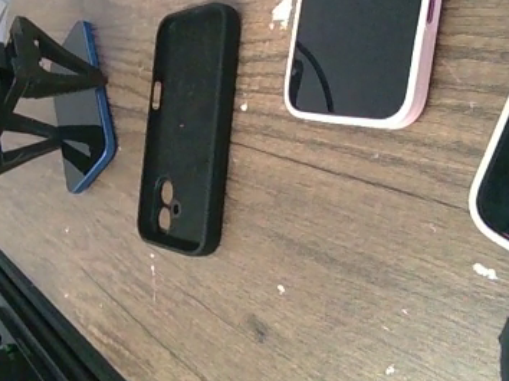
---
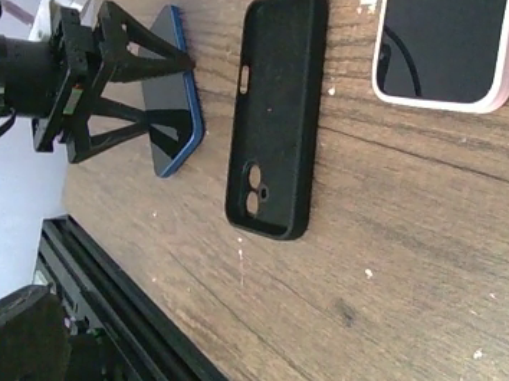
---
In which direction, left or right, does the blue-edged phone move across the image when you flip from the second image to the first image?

left

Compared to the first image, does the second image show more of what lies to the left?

yes

